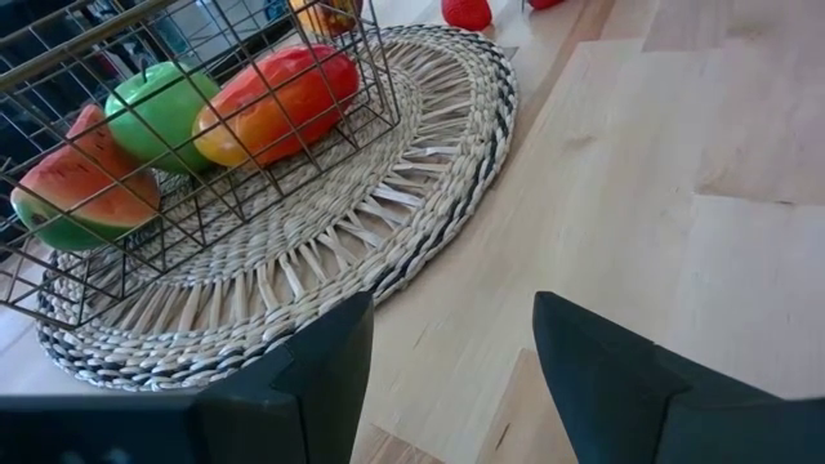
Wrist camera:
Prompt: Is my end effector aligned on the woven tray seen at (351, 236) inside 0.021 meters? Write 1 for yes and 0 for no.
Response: 0

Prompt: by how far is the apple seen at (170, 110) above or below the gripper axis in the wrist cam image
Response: According to the wrist camera, the apple seen at (170, 110) sits relative to the claw's center line at 0.041 meters up.

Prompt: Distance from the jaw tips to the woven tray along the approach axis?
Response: The along-axis distance from the fingertips to the woven tray works out to 0.112 meters.

